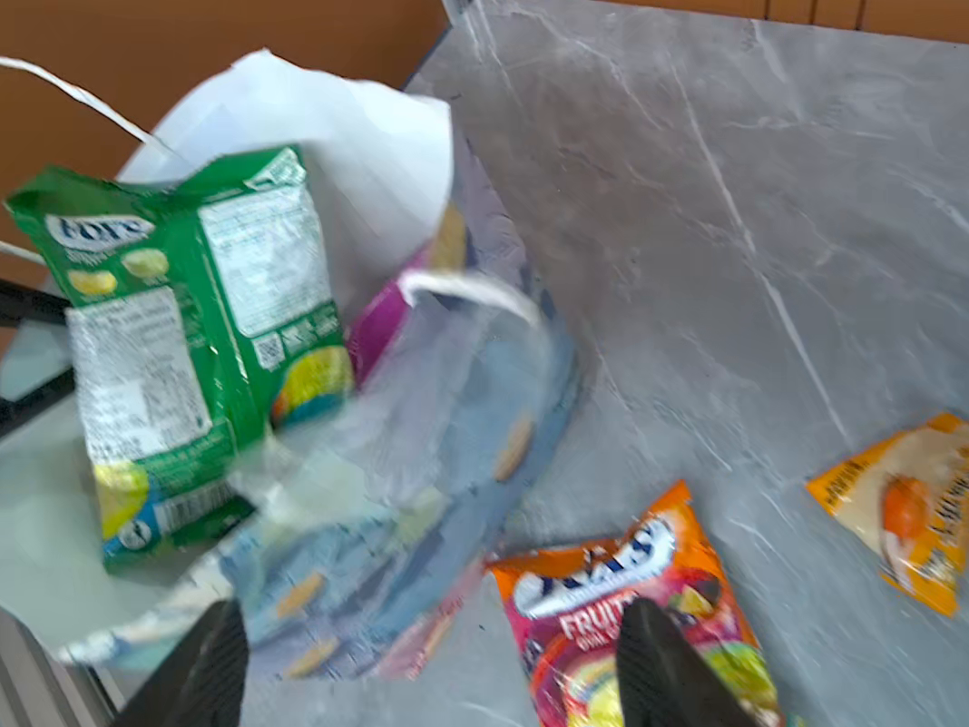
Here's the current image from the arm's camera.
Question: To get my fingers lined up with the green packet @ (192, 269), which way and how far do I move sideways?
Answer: 9.5 centimeters left

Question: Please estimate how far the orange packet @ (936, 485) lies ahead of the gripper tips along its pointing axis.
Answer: ~17.1 centimeters

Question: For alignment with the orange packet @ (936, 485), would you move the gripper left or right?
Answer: right

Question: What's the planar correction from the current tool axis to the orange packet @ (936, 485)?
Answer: 25.1 centimeters right, then 13.1 centimeters down

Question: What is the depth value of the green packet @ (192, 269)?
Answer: ~23.9 centimeters

